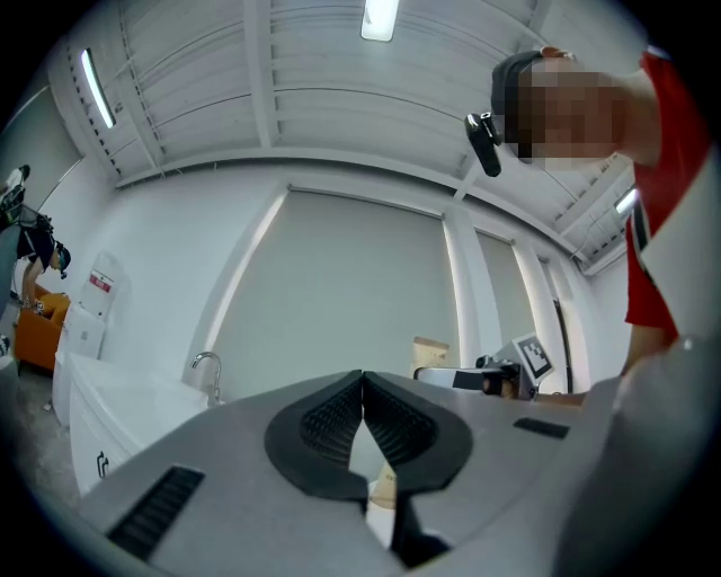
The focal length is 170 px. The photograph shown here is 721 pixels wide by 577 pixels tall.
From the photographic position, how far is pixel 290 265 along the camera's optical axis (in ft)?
3.63

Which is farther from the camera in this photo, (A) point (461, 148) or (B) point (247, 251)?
(A) point (461, 148)

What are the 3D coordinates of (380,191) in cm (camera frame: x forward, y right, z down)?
(145.5, 17.7, -90.9)

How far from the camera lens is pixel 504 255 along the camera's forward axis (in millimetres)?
1548

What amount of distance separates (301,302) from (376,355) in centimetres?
54.9

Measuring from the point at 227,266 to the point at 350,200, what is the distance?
1.19m

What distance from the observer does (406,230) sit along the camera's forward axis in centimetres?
142.3

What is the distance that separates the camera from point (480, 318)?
3.161 ft

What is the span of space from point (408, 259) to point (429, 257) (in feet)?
0.67

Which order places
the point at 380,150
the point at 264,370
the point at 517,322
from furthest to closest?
1. the point at 380,150
2. the point at 517,322
3. the point at 264,370

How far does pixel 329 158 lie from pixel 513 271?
2.17 m

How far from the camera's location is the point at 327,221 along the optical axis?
1335 mm

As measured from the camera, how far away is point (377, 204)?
1529mm

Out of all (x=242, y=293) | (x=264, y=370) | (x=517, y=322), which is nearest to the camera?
(x=264, y=370)

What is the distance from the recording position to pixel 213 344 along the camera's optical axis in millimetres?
797

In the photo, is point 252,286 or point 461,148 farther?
point 461,148

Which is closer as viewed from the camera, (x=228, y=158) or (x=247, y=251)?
(x=247, y=251)

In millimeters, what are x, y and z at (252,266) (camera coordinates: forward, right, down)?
(1060, -750, -152)

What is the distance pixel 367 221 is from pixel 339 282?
2.108 feet

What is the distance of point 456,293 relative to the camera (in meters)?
1.21

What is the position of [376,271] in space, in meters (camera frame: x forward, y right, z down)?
(1.189, 0.110, -0.122)

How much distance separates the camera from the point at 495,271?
1411 mm

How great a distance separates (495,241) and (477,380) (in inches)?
83.74
